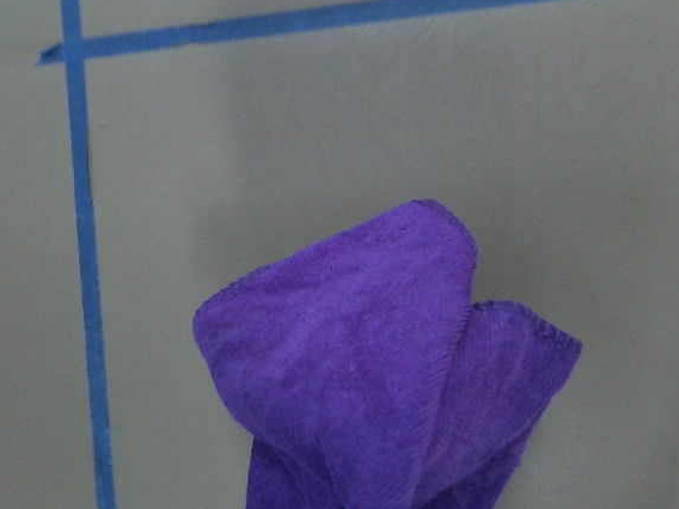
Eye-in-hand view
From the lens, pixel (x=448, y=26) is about 24.1 centimetres away.
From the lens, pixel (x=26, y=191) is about 26.8 centimetres away.
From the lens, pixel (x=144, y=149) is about 26.0 centimetres away.
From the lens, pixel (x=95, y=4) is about 25.8 centimetres away.
